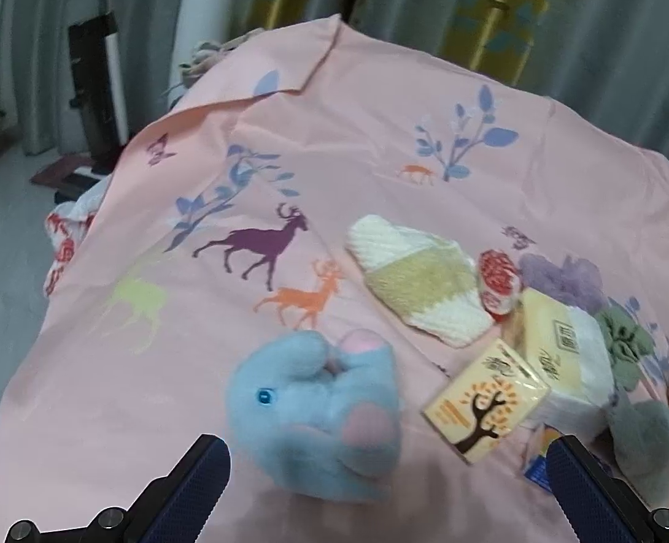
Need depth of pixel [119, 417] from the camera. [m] About 0.196 meters from the camera.
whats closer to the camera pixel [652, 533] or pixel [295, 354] Looks like pixel [652, 533].
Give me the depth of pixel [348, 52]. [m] Its depth is about 0.628 meters.
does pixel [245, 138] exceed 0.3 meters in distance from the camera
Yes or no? Yes
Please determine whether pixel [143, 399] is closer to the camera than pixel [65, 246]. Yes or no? Yes
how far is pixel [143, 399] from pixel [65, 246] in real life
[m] My estimate is 0.481 meters.
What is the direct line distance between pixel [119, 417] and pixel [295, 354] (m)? I get 0.130 meters.
